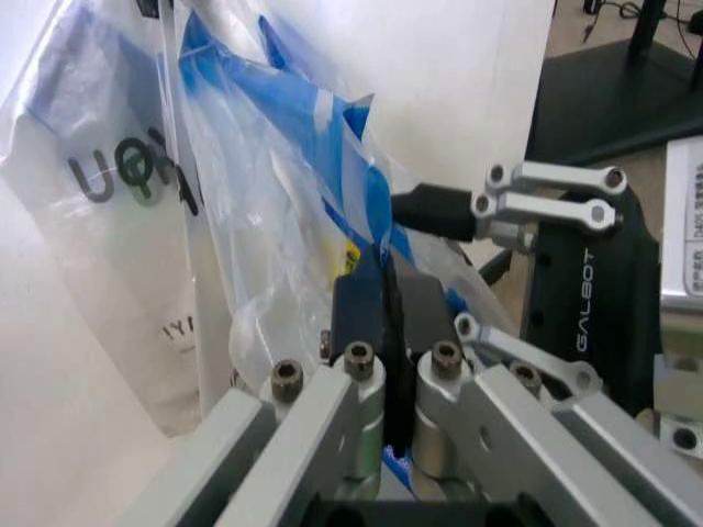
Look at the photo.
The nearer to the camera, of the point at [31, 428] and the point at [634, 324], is the point at [634, 324].
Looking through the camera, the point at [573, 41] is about 143.3 centimeters away.
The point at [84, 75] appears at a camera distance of 24.2 centimeters.
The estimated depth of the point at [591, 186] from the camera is 15.6 centimeters.
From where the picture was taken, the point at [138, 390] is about 36.7 centimeters away.
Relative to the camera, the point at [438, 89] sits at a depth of 46.3 centimeters.
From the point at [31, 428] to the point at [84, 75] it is 26.8 centimeters.
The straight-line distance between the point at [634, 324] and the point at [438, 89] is 37.1 centimeters.
